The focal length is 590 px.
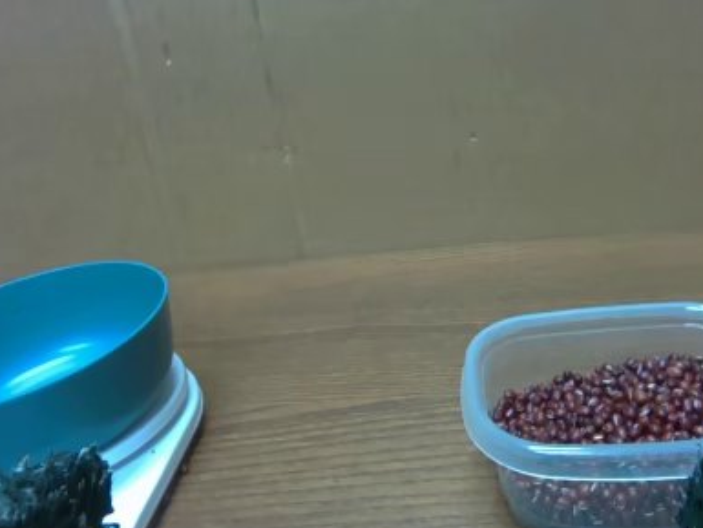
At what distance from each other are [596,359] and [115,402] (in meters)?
0.27

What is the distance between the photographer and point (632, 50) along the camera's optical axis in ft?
1.71

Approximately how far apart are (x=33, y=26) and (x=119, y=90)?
96 mm

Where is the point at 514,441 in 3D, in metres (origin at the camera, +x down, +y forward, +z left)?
(0.077, 0.251, -0.071)

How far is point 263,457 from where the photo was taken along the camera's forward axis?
0.38 meters

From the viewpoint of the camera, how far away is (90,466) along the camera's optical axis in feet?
0.30

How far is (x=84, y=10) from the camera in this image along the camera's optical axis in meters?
0.59

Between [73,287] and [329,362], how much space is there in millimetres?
193

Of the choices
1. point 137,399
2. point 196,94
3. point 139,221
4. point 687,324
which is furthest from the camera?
point 139,221

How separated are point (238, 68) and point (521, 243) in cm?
33.2

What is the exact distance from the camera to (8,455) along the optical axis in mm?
314

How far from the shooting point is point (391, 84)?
1.871 ft

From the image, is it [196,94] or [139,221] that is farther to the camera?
[139,221]

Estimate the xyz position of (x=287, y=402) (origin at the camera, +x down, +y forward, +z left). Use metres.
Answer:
(0.099, 0.427, 0.044)

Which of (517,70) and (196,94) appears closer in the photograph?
(517,70)

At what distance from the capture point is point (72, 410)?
31.8 cm

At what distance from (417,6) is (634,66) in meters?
0.21

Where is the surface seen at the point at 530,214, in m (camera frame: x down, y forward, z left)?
(-0.051, 0.600, -0.185)

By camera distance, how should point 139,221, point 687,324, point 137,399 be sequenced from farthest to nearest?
point 139,221, point 137,399, point 687,324

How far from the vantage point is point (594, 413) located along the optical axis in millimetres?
297

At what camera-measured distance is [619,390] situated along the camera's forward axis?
30.4cm

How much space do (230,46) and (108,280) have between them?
0.882ft

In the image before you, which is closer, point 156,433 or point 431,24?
point 156,433
